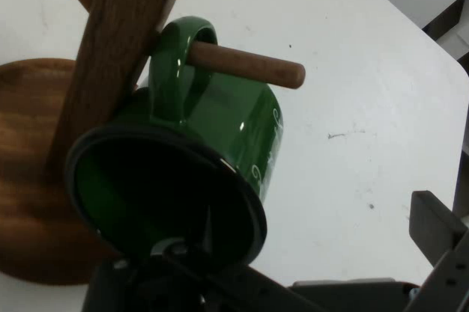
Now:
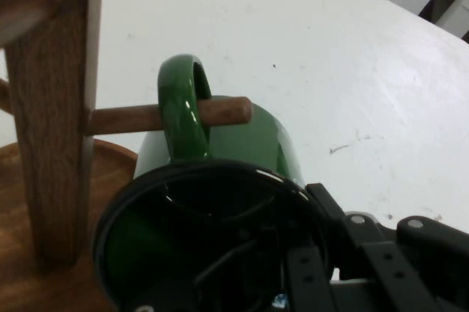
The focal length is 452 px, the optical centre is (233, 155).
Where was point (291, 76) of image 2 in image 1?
[303, 59]
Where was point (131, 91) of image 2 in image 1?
hidden
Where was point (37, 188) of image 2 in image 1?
[80, 93]
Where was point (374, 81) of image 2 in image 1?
[376, 82]
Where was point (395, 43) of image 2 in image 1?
[400, 52]
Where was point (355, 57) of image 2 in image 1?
[363, 56]
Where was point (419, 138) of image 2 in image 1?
[407, 143]
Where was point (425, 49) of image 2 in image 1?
[425, 63]
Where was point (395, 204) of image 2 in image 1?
[377, 196]
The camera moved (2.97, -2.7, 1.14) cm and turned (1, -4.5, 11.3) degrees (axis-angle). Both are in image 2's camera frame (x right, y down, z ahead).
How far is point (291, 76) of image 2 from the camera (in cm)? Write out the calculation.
Match in image 1: (303, 59)
Lens distortion: small
With the camera's turn undone = (303, 59) rotated by (-1, 4.5, -11.3) degrees = (320, 50)
Disparity in x = 320 - 291 = 29 px
Pixels from centre = 320 - 233 = 87 px
Depth = (focal length * move right - pixels from centre * move ahead) / disparity = (452 * 2.97 - 87 * 1.14) / 29 = (1342.44 - 99.18) / 29 = 1243.26 / 29 = 42.9 cm
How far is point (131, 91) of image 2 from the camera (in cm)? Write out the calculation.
Match in image 1: hidden, so can't triangulate
Depth ~ 36.2 cm
